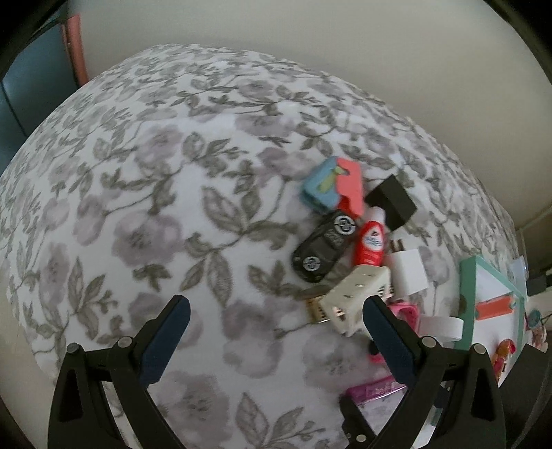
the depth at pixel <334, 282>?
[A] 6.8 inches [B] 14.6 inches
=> A
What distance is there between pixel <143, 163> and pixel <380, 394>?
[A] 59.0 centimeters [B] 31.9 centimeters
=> B
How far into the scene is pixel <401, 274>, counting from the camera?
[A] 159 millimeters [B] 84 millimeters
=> A
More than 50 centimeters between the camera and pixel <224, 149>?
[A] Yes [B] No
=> B
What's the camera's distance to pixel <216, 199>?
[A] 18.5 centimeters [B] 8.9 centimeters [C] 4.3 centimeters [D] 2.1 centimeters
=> A
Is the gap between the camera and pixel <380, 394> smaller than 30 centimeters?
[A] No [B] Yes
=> B
